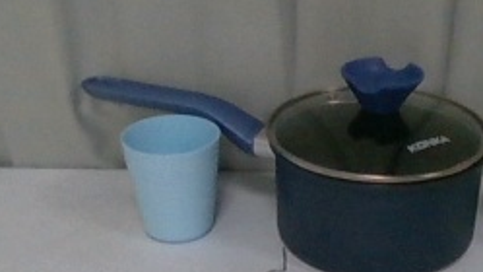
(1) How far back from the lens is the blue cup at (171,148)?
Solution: Its depth is about 63.1 cm.
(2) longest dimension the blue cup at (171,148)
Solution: Somewhere around 10.2 cm.
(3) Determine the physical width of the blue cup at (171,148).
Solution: 6.4 cm
